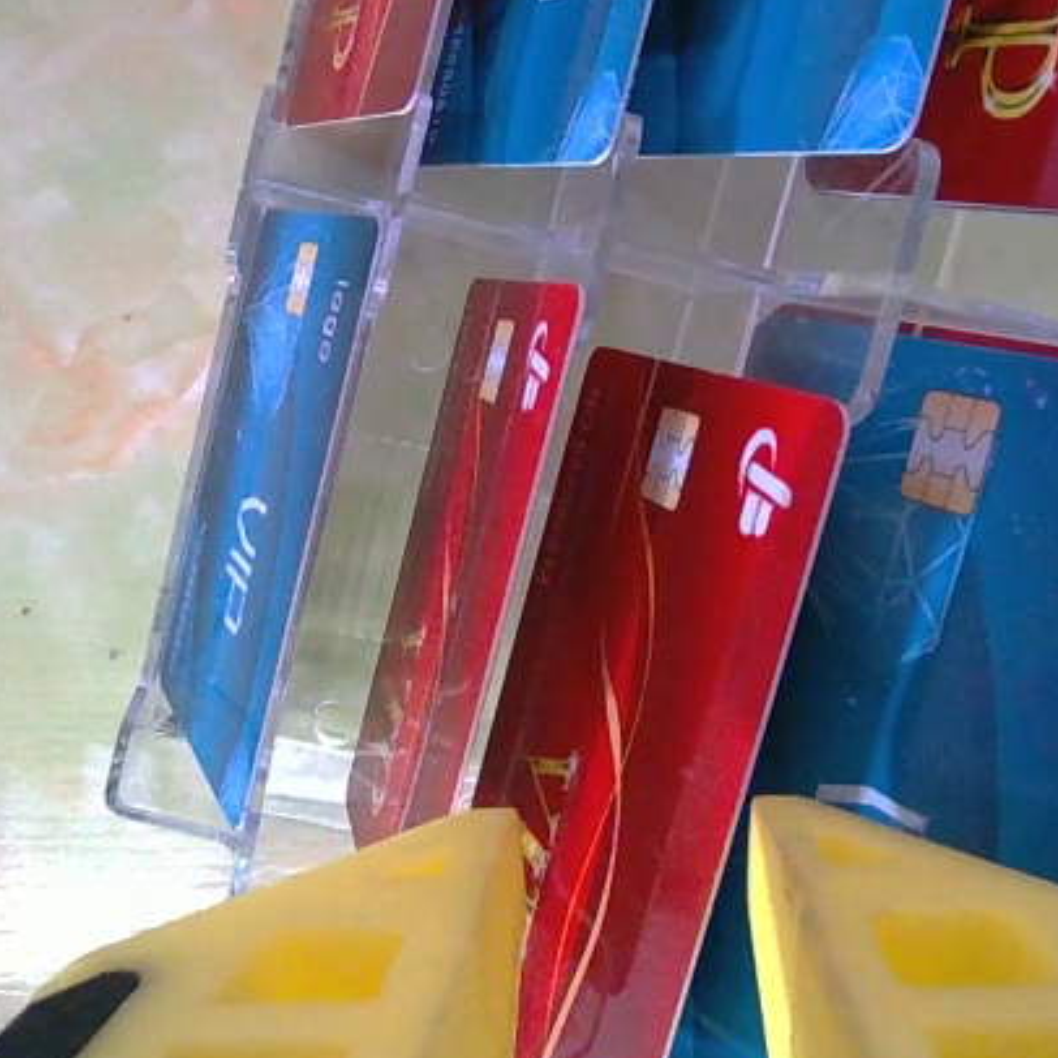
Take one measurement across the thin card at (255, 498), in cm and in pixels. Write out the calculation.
Real size ≈ 8.5 cm
Edge pixels: (199, 761), (318, 213)
Size in the image = √((318 - 199)² + (761 - 213)²) = 561 px
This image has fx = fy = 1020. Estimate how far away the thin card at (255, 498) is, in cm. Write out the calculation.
Distance = focal length × real size / size in the image = 1020 × 8.5 / 561 = 15.5 cm
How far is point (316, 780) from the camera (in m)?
0.180
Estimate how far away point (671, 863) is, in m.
0.103
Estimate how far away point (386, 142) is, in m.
0.136
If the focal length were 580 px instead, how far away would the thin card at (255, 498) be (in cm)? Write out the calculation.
Distance = focal length × real size / size in the image = 580 × 8.5 / 561 = 8.8 cm
